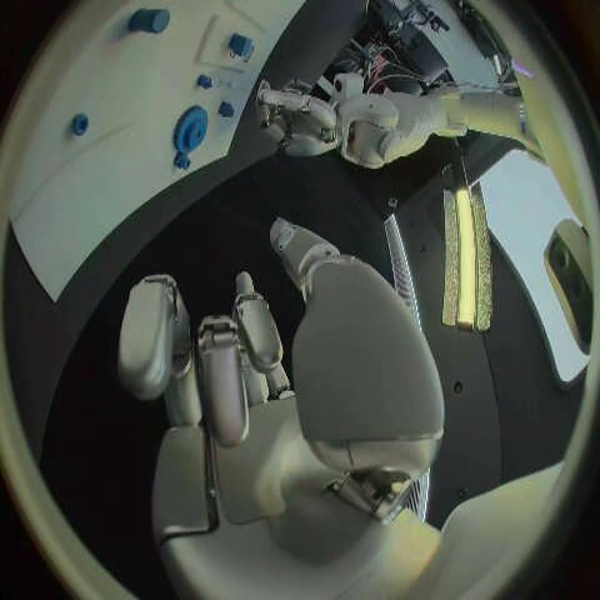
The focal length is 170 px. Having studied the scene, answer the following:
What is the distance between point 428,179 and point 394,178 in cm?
56.2

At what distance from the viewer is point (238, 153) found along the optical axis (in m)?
0.386

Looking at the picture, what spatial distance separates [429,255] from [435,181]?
1.163 meters

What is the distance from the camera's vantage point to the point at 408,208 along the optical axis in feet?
6.961

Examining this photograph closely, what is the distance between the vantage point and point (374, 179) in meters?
2.240

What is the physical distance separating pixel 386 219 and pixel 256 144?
274.0 centimetres

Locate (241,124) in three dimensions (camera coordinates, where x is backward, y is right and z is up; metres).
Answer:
(-0.295, -0.122, 0.323)

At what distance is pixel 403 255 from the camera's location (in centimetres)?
190.0

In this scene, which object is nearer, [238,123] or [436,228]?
[238,123]

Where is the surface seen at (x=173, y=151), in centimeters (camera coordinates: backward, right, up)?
(-17.2, -17.9, 17.5)

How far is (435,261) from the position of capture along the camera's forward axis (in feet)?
4.763

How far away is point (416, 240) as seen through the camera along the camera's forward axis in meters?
1.782

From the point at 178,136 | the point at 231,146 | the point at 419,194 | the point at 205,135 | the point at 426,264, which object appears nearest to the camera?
the point at 178,136

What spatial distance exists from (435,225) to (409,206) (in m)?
0.670

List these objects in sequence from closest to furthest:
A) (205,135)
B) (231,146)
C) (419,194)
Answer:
1. (205,135)
2. (231,146)
3. (419,194)

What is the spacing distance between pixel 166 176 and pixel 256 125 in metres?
0.294

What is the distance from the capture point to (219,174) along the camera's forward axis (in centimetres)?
37.4

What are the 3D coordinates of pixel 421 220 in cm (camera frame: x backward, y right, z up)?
(-180.7, 171.0, 86.2)

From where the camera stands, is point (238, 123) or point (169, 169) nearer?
point (169, 169)

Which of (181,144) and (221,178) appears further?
(221,178)

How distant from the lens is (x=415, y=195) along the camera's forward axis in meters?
2.060

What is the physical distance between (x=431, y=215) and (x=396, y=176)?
79.1 cm

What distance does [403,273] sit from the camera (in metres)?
1.794
